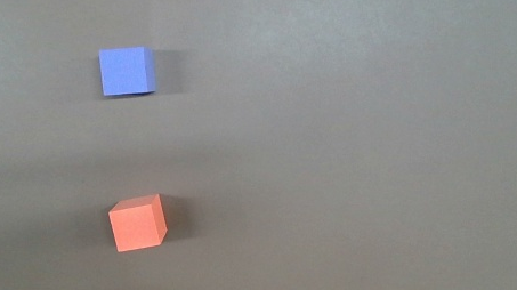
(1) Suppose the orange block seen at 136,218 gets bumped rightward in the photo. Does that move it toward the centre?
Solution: yes
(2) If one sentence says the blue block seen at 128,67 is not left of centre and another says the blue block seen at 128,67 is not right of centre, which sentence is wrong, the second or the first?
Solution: the first
